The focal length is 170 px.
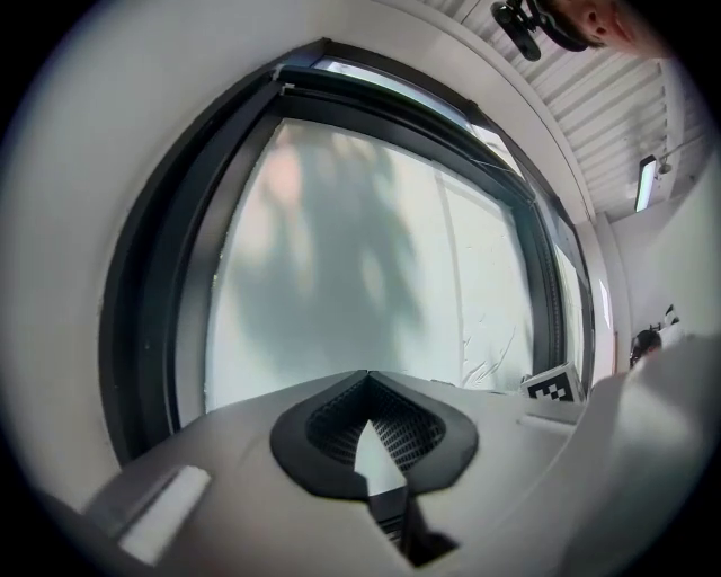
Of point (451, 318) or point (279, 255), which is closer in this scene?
point (279, 255)

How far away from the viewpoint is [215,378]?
0.156 metres

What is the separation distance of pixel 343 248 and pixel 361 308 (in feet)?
0.300

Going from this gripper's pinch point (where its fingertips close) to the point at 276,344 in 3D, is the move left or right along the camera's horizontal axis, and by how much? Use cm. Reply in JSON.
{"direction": "left", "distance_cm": 11.4}

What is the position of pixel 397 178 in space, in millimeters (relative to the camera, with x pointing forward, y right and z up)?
(317, 72, 227)

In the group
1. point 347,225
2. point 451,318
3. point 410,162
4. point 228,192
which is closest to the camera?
point 228,192

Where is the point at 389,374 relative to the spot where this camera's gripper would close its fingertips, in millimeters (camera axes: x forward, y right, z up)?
(-13, 8, 0)

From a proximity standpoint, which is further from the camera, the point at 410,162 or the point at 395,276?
the point at 410,162

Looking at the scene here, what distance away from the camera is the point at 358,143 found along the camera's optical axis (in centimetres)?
30.7

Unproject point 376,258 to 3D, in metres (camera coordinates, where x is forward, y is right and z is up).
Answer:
(0.262, 0.022, 0.045)

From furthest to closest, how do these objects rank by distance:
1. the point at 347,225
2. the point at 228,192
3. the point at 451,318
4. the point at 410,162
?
1. the point at 410,162
2. the point at 451,318
3. the point at 347,225
4. the point at 228,192

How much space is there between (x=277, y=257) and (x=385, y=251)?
0.534ft

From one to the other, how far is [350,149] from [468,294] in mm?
387

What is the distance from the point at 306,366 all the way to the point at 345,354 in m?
0.052

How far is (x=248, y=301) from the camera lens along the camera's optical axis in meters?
0.191

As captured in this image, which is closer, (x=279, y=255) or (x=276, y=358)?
(x=276, y=358)

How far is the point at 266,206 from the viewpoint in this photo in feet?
0.722

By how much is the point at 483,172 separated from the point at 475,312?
0.370 m

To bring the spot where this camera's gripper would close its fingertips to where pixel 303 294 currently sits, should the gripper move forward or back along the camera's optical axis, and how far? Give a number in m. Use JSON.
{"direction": "forward", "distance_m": 0.106}

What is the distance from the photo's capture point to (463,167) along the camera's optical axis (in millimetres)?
377

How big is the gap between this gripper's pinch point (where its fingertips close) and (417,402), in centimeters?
4.7

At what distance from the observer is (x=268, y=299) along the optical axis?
200mm

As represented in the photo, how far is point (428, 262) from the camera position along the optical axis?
296 mm

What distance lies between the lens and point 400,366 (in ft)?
0.786

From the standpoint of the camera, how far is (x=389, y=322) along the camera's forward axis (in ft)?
0.812

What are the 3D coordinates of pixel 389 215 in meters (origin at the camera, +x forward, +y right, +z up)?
(0.288, 0.048, 0.128)

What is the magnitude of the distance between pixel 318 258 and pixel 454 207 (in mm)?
348
